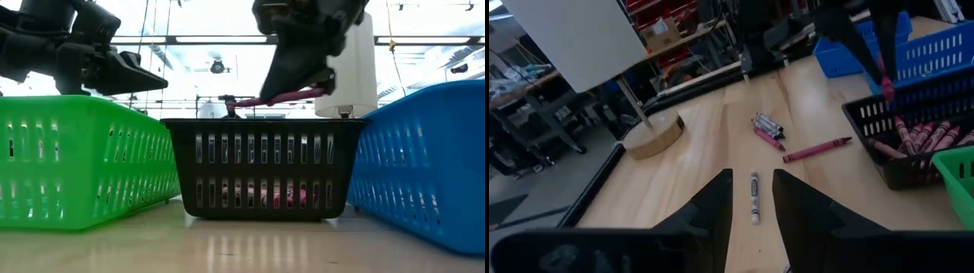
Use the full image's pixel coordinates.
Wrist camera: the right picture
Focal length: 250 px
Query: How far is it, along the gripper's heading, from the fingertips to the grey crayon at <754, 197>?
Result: about 16.4 centimetres
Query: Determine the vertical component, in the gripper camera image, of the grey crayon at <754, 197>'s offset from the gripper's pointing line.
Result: 11.5 centimetres down
